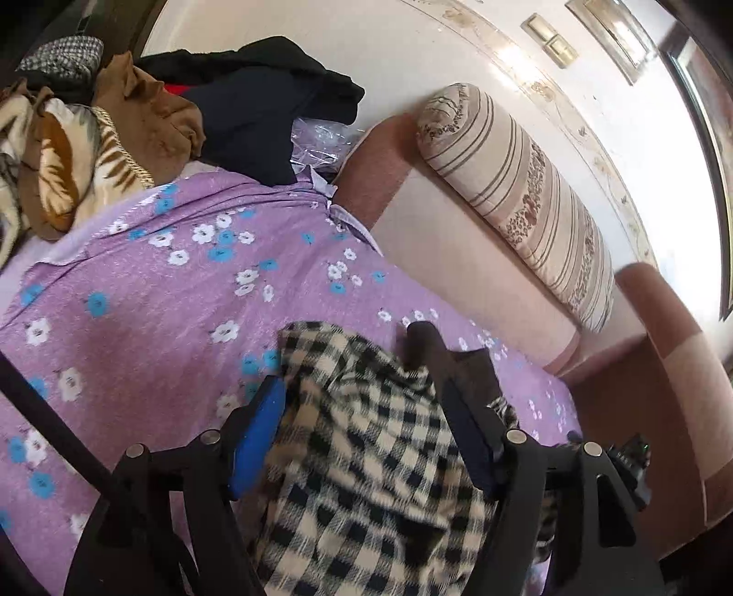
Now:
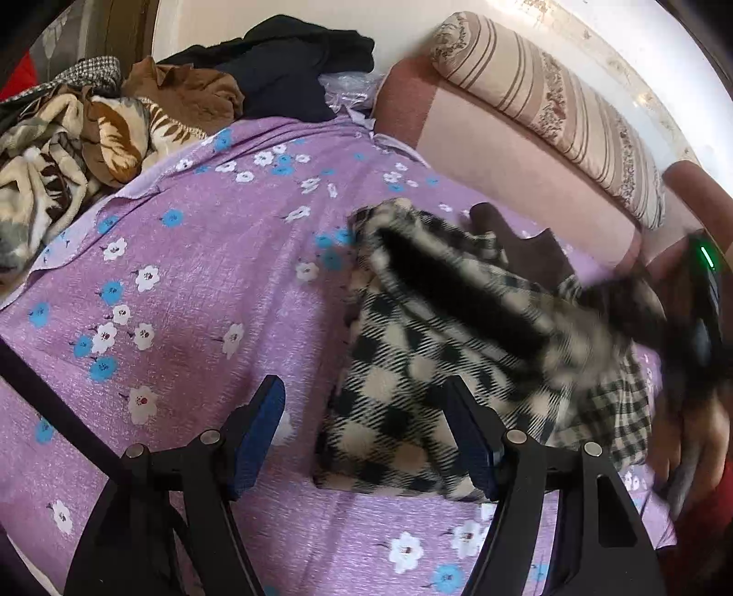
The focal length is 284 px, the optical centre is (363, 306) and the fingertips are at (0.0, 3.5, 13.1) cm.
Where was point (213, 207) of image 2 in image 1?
[139, 299]
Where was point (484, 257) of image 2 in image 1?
[411, 389]
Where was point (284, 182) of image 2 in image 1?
[219, 272]
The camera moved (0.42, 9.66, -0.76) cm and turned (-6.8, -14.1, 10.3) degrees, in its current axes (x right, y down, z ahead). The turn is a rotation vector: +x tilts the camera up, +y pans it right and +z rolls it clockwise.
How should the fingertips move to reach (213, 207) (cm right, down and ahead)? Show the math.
Same point in image 1: (139, 299)
Lens distortion: too large to triangulate
Estimated depth ~ 23.8 cm
Right of the camera ~ -14.7 cm
Down from the camera ~ -9.6 cm
From the fingertips = (right, down, depth) - fingertips = (-14.7, -9.6, 23.8) - (0.0, 3.5, 13.1) = (-14.7, -13.1, 10.7) cm
Between the fingers? no
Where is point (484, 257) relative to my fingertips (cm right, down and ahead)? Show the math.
Same point in image 1: (411, 389)
Lens distortion: too large to triangulate
Estimated depth ~ 28.5 cm
Right of the camera ~ 13.1 cm
Down from the camera ~ -5.3 cm
From the fingertips = (right, down, depth) - fingertips = (13.1, -5.3, 28.5) - (0.0, 3.5, 13.1) = (13.1, -8.8, 15.4) cm
Between the fingers? no
